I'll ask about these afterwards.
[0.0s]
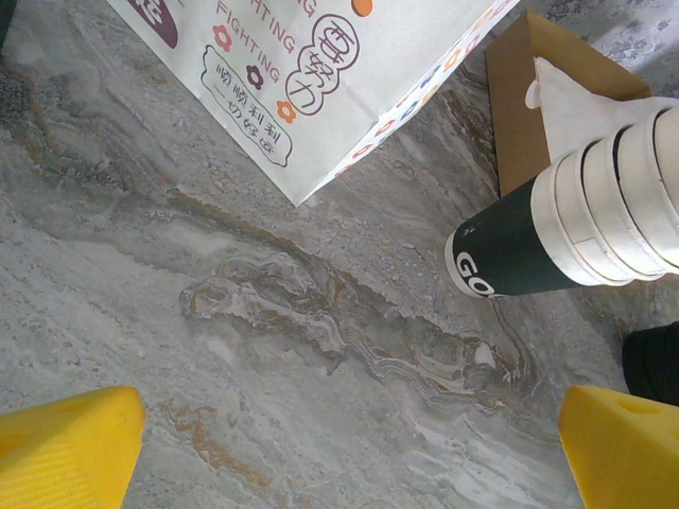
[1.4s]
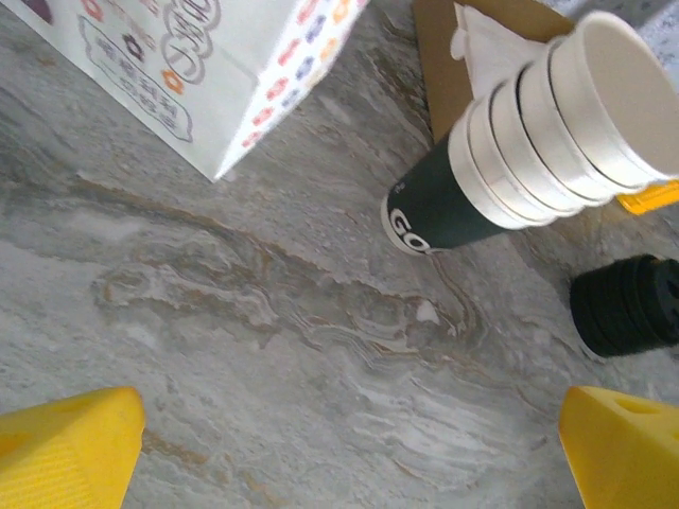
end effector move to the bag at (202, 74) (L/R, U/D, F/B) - left by 69mm, then up by 65mm, then forward by 140mm
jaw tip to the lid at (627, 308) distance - 377mm
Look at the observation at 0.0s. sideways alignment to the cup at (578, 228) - right by 126mm
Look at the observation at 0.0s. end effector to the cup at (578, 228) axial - 145mm
